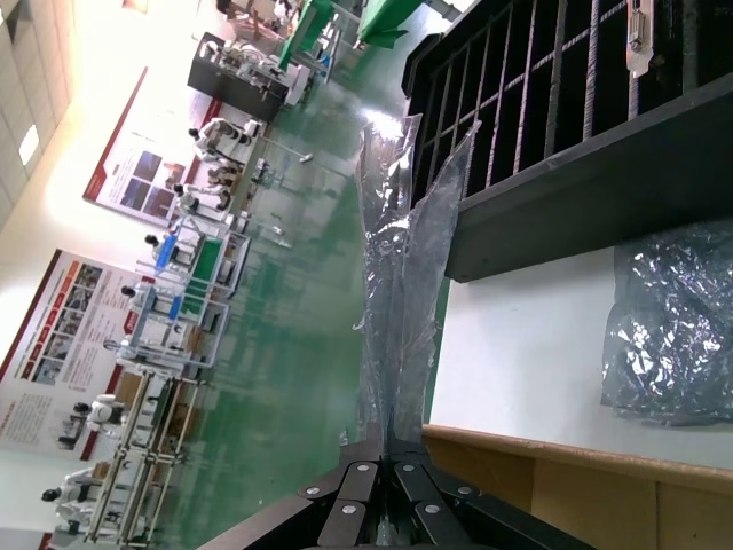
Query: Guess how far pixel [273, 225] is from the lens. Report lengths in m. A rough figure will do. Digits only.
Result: 5.9
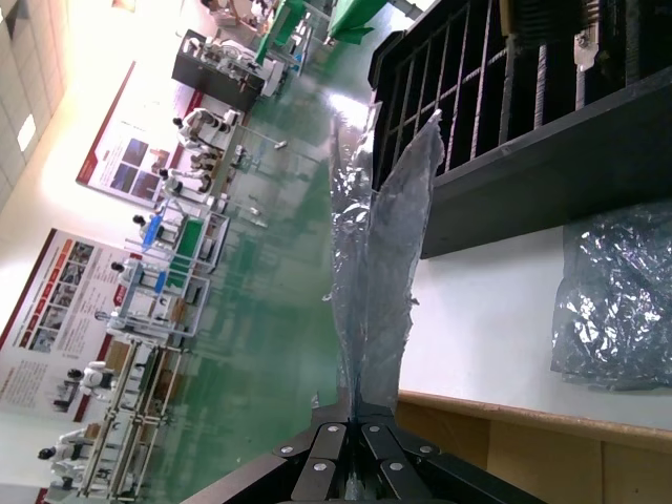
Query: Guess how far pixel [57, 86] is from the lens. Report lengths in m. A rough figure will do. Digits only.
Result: 6.4
